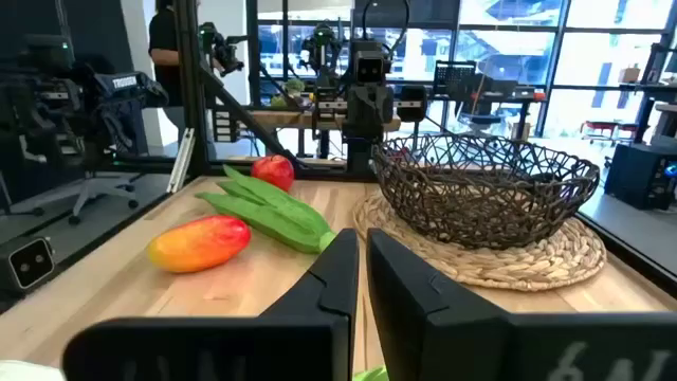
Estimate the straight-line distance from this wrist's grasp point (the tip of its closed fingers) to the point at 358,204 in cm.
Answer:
50.4

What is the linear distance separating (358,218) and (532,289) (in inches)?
10.28

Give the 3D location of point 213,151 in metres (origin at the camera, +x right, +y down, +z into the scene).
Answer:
(-0.285, -0.094, 0.786)

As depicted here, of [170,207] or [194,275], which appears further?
[170,207]

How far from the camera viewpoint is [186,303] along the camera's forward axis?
358mm

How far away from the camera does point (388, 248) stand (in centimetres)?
9.0

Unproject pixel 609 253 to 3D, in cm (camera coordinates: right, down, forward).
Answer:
(38.7, 8.6, 49.2)

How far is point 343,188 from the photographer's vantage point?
2.342 ft

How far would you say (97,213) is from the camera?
2.738m

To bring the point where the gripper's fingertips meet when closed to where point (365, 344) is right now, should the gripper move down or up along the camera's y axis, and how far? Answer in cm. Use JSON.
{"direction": "down", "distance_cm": 12.1}

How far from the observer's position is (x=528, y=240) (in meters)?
0.444

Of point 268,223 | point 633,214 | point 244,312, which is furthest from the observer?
point 633,214

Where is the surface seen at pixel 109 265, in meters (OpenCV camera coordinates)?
(-0.276, 0.086, 0.415)

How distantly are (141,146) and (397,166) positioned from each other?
2.224 feet

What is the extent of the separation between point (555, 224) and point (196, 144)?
66.7 cm

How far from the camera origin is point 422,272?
76 millimetres

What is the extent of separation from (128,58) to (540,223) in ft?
12.437

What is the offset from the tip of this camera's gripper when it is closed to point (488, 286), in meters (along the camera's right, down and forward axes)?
(0.160, 0.088, 0.288)

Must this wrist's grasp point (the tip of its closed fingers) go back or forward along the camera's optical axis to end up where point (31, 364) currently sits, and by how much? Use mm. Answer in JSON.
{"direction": "forward", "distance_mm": 153}

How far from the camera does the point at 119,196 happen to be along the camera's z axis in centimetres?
306.4

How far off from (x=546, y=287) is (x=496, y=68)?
13.734 ft

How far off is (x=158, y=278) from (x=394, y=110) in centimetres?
42.5

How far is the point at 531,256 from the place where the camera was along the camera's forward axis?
1.467ft

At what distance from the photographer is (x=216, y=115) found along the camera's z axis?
0.802m

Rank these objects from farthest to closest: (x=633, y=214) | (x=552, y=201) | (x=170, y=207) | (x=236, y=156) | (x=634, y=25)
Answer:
(x=634, y=25), (x=633, y=214), (x=236, y=156), (x=170, y=207), (x=552, y=201)

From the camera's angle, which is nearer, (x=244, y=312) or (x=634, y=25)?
(x=244, y=312)

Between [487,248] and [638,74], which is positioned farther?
[638,74]
